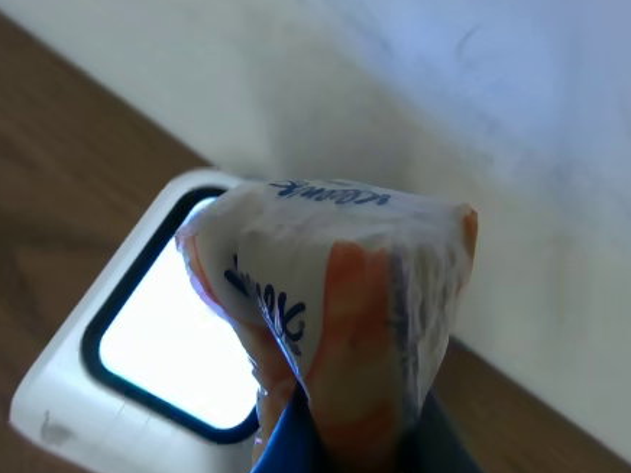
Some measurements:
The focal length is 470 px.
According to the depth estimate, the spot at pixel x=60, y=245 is twenty-four centimetres from the camera.
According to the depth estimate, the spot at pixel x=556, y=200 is eighteen centimetres from the camera.
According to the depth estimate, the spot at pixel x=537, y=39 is fourteen centimetres from the camera.
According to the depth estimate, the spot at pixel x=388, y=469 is seven centimetres from the camera.
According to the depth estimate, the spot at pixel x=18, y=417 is seventeen centimetres from the camera.
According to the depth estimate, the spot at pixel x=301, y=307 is seven centimetres from the camera.
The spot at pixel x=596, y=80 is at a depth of fourteen centimetres.
